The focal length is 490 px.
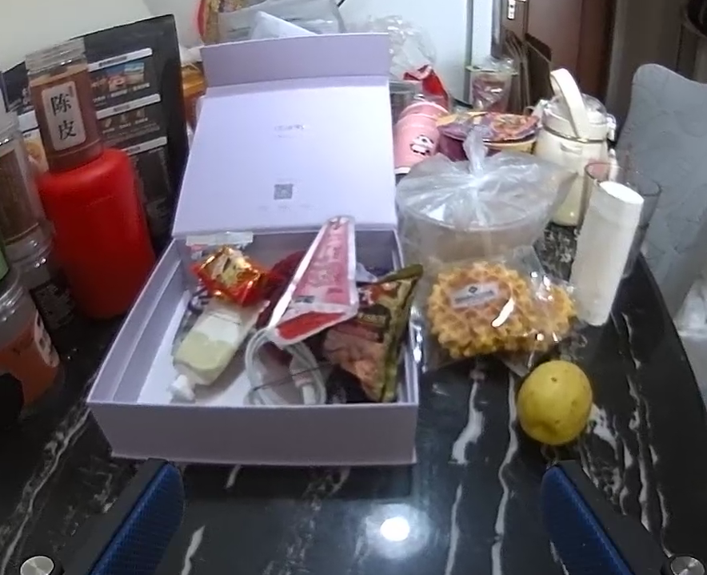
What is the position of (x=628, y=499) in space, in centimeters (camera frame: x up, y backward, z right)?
(-14.1, -27.5, 18.7)

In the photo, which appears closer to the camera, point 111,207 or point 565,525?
point 565,525

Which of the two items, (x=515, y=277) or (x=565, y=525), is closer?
(x=565, y=525)

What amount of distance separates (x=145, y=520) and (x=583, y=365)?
383 mm

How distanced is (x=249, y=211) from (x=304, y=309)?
0.532 feet

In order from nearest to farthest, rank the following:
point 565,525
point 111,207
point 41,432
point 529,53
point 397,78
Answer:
1. point 565,525
2. point 41,432
3. point 111,207
4. point 397,78
5. point 529,53

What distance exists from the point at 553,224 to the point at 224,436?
0.482 m

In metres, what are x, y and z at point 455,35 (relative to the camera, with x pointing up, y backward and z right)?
(0.570, -0.992, 0.225)

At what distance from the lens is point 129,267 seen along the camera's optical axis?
446mm

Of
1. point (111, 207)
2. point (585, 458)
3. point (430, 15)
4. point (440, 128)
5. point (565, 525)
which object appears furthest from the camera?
point (430, 15)

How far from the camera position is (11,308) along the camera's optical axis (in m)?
0.316

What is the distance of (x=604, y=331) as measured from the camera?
0.418 metres

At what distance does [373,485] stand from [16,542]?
0.854 ft

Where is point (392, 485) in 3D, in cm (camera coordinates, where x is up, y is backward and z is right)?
(-12.8, -30.2, 2.5)

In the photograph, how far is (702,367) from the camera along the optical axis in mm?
1350

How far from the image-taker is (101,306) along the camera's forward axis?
1.460ft

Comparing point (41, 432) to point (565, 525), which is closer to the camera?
point (565, 525)

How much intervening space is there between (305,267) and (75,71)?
0.276 metres

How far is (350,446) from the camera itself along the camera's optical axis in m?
0.304

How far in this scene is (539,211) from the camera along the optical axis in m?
0.415

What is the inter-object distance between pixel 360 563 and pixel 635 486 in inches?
7.74

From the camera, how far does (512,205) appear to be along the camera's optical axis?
0.419 meters

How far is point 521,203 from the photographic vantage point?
418 millimetres
